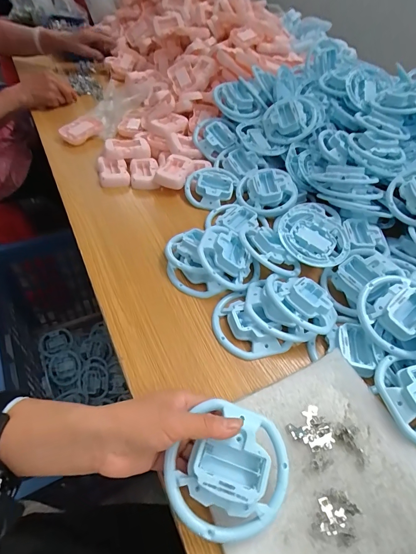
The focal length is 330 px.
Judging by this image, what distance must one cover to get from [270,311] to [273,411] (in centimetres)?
11.4

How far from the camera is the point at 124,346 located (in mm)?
382

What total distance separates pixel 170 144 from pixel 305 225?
322mm

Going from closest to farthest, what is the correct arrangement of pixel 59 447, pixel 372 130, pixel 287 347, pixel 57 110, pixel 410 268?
pixel 59 447 < pixel 287 347 < pixel 410 268 < pixel 372 130 < pixel 57 110

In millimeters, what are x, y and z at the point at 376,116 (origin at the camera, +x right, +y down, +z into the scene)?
(300, -286, 580)

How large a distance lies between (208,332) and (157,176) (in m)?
0.321

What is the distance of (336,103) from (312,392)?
572mm

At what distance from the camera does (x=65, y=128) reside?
66.2 centimetres

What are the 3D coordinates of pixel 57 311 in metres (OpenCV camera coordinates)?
(-0.531, 0.122, 1.148)

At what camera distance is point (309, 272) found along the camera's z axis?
19.28 inches

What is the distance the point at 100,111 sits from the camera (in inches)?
30.26

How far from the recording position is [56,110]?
761 mm

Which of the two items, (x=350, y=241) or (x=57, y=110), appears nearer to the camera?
(x=350, y=241)

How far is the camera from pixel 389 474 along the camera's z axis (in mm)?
307

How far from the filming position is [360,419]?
1.125ft

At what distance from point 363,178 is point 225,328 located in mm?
330

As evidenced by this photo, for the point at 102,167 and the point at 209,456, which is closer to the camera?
the point at 209,456

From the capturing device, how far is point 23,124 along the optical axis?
0.822m

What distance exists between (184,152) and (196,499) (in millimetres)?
567

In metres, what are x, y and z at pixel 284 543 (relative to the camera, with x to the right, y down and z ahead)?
(0.063, 0.219, 0.267)

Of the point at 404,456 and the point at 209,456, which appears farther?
the point at 404,456

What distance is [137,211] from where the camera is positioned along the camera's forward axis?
22.55 inches

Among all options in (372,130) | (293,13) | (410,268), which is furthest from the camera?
(293,13)
